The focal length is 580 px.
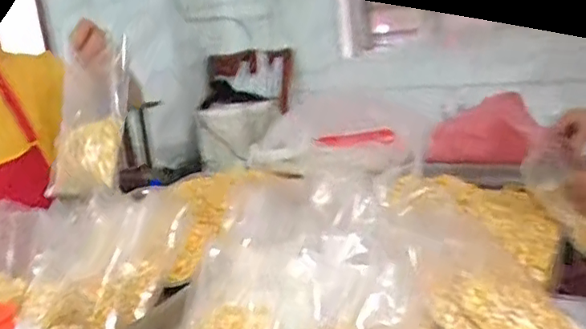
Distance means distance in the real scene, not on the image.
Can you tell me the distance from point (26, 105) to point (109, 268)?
63.4 centimetres

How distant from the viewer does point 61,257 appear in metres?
0.818

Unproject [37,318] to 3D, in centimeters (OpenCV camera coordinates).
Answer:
(-34.5, 20.7, 78.7)

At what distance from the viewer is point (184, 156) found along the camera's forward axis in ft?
8.864

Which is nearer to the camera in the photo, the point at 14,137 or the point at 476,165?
the point at 14,137

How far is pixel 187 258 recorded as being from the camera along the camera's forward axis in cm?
99.4

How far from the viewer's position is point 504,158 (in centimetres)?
143.6

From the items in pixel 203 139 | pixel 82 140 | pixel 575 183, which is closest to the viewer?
pixel 82 140

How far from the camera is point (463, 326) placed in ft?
2.239

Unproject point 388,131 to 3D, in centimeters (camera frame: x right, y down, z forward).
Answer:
(28.6, -9.9, 174.1)

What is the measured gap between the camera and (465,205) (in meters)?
0.963

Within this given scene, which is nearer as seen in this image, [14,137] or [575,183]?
[575,183]

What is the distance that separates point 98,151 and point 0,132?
19.35 inches

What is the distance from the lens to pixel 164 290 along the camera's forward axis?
915 mm

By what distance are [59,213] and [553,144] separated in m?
0.921

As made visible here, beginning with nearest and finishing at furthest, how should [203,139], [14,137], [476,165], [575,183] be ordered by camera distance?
[575,183] < [14,137] < [476,165] < [203,139]

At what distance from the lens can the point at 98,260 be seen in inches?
31.97

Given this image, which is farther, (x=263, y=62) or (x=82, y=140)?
(x=263, y=62)

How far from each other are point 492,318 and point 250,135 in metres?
1.867

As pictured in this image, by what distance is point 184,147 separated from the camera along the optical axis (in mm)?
2633

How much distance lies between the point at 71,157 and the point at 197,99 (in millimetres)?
2117

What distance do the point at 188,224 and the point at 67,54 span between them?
1.183 feet

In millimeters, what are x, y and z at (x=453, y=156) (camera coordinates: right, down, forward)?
(391, -21, 1424)
